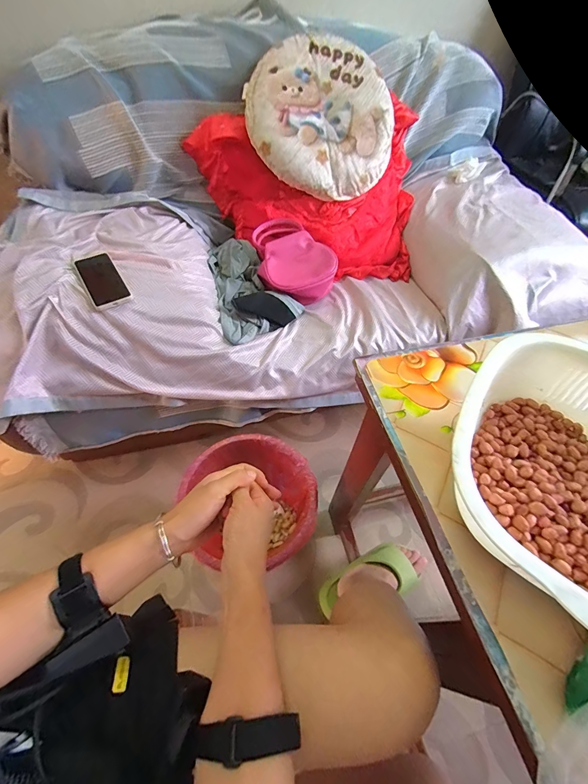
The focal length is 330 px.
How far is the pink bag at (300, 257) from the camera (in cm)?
88.5
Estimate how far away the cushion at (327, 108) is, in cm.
83.7
